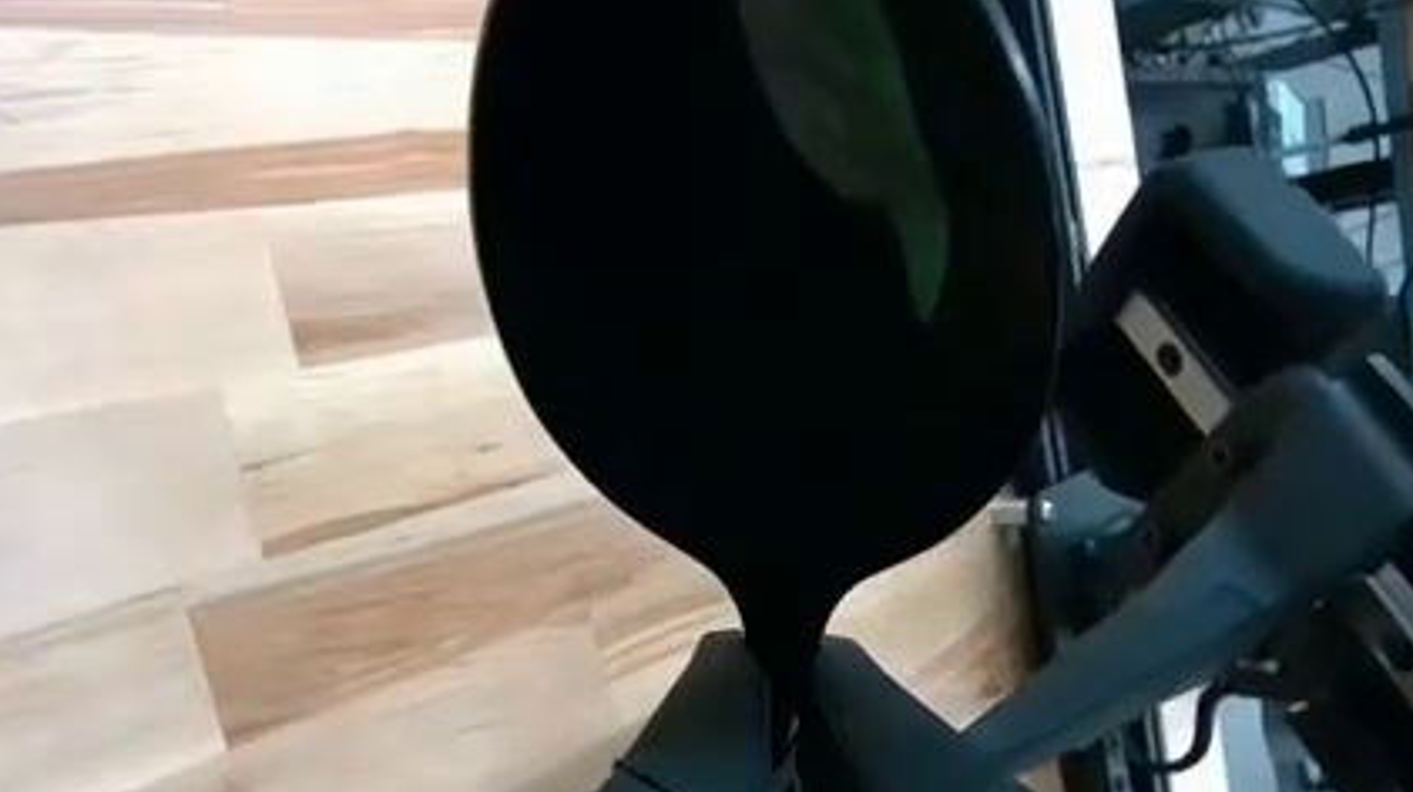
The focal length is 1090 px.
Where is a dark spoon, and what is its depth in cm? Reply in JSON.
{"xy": [783, 343], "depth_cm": 9.2}
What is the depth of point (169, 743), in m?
0.265
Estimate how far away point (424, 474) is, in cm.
31.5
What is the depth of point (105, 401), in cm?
25.9
